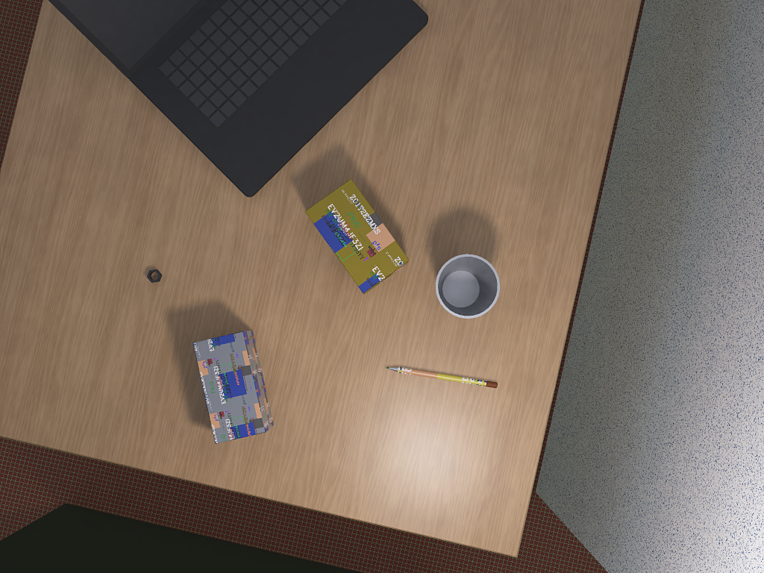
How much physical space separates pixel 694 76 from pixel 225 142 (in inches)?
28.71

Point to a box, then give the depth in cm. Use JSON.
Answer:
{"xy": [233, 386], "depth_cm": 106.2}

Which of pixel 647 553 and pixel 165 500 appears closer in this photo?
pixel 647 553

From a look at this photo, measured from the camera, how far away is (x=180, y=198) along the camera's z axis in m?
1.151

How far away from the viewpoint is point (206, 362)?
1.063 meters

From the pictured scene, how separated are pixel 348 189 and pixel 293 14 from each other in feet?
0.839

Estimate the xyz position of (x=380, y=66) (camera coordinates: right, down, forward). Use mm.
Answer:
(-2, -288, 1146)

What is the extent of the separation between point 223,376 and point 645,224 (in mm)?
754

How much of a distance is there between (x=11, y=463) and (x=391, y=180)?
1.120 metres

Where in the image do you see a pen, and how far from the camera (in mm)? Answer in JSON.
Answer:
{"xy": [444, 377], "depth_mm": 1134}

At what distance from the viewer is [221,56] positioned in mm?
1146

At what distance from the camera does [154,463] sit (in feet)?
3.731

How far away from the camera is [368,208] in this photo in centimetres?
108.4

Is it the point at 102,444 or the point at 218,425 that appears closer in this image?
the point at 218,425

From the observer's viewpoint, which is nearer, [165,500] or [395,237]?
[395,237]

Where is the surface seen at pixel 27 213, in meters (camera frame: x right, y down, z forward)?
(-0.466, -0.096, 1.150)

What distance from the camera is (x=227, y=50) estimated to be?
1.146 metres

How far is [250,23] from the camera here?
114.7cm

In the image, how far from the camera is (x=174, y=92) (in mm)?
1145
